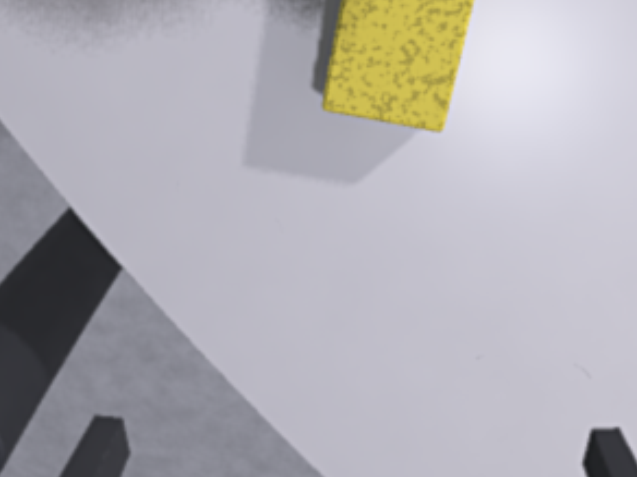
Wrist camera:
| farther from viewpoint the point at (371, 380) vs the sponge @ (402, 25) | The point at (371, 380). |
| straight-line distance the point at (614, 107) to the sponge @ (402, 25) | 12.5cm. |
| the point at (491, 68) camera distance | 33.6cm. |
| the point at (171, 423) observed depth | 161.8cm. |
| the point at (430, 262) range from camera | 38.4cm. |
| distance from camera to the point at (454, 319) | 39.9cm. |
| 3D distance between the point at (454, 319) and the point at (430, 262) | 4.0cm. |
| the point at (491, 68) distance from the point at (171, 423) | 145.6cm. |
